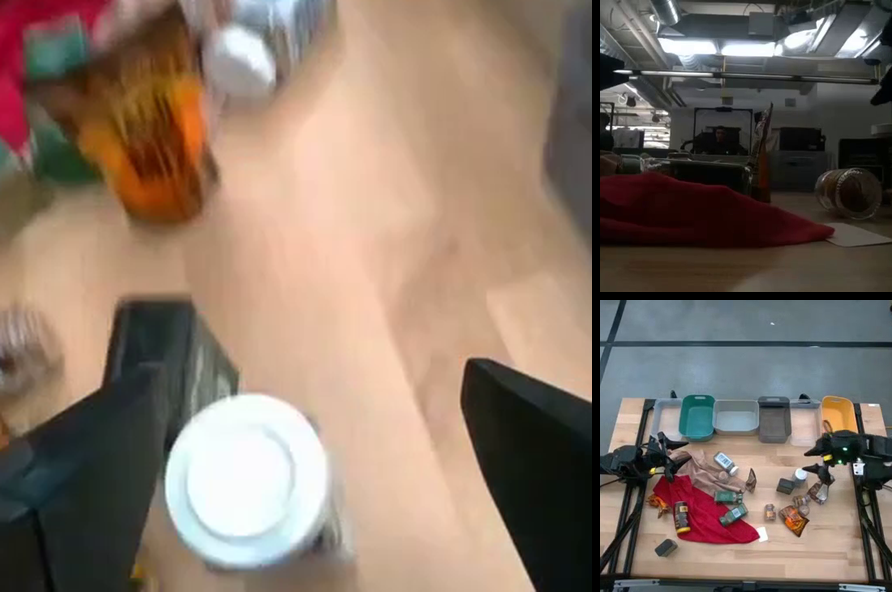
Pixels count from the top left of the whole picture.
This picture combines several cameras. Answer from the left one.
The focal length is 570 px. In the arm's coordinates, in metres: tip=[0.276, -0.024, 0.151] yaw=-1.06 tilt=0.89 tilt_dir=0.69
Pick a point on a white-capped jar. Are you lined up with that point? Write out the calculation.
White-capped jar: pixel (239, 471)
Spot straight below the gripper: (363, 510)
Error right in the image: about -0.027 m
Error up in the image: about -0.005 m, ignoring height (the point only appears above the landing spot because of the viewpoint)
Image right, in the arm's axes = (cos(yaw), sin(yaw)) = (cos(-1.06), sin(-1.06)) = (0.489, -0.872)
Image up, in the arm's axes = (-sin(yaw), cos(yaw)) = (0.872, 0.489)
Move = error right * image right + error up * image up = -0.027 * (0.489, -0.872) + (-0.005) * (0.872, 0.489) = (-0.018, 0.021) m
Target = tip + move = (0.276, -0.024) + (-0.018, 0.021) = (0.258, -0.003) m
Length of the move = sqrt((-0.018)^2 + 0.021^2) = 0.028 m
Lined up (within 0.02 m)? 0.028 >= 0.02, so no
